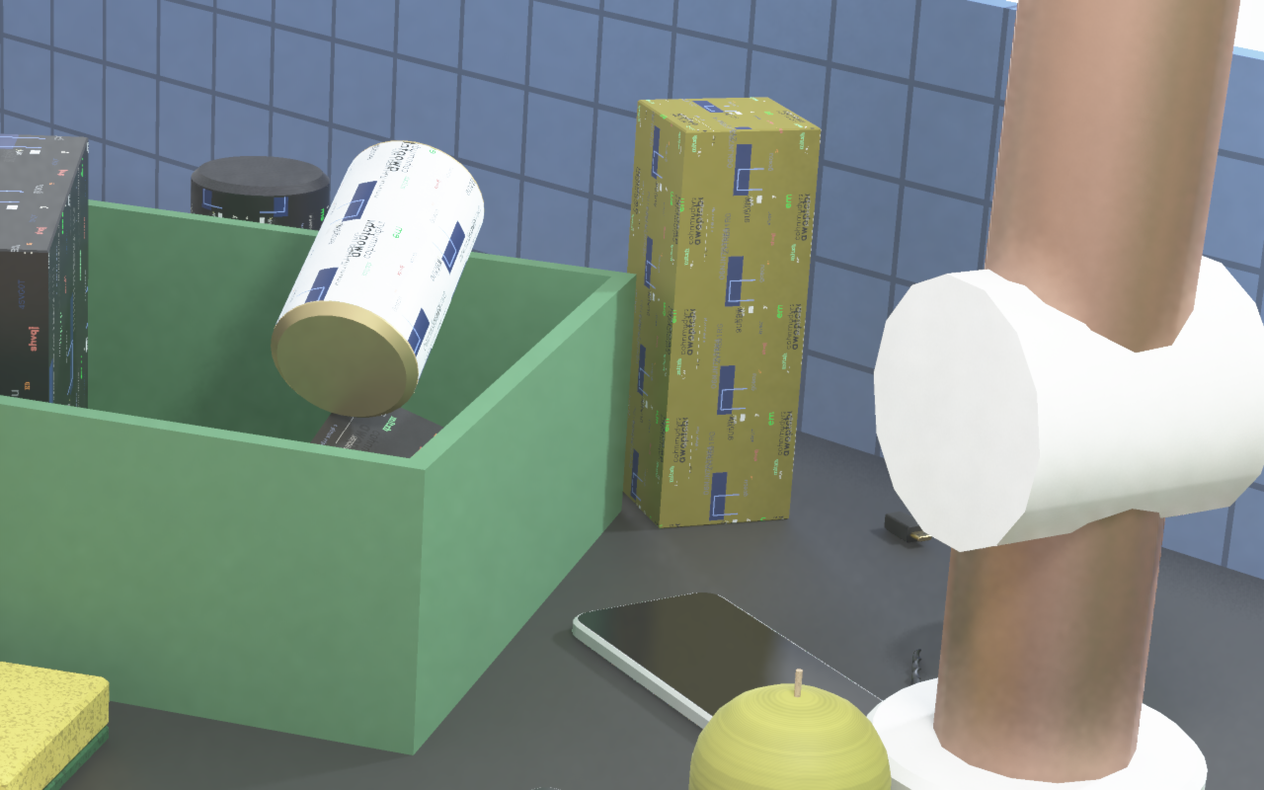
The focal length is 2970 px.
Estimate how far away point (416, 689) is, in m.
1.165
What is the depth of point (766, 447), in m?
1.434
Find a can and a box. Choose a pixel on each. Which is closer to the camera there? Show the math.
Can: pixel (378, 279), depth ≈ 127.3 cm
Box: pixel (718, 307), depth ≈ 140.1 cm
Compare the depths: 127.3 < 140.1
Closer: can
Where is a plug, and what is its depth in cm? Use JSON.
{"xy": [905, 527], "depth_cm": 143.0}
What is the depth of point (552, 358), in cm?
128.9
